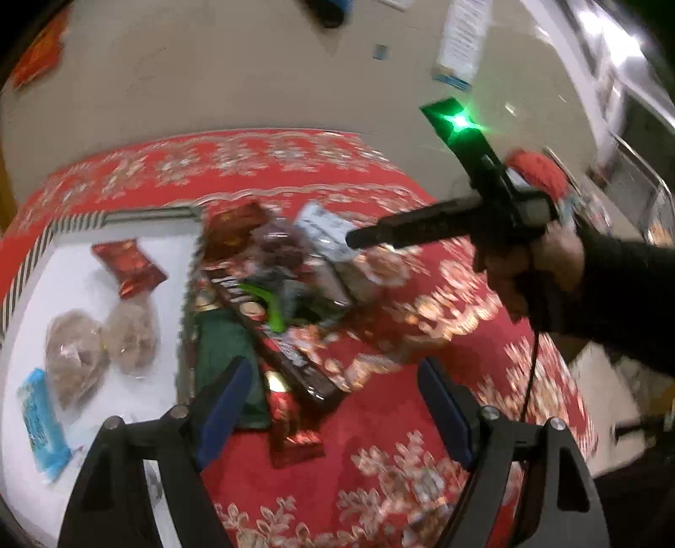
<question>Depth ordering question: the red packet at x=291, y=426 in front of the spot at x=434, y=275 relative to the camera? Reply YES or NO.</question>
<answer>YES</answer>
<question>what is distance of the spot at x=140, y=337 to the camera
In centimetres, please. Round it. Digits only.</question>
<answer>13</answer>
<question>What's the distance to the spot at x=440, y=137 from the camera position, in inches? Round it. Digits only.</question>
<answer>6</answer>
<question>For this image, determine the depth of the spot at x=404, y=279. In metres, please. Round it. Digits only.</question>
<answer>0.27</answer>
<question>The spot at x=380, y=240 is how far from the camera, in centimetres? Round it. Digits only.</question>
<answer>20</answer>
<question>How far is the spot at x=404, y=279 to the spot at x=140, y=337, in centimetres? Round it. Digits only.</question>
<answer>25</answer>
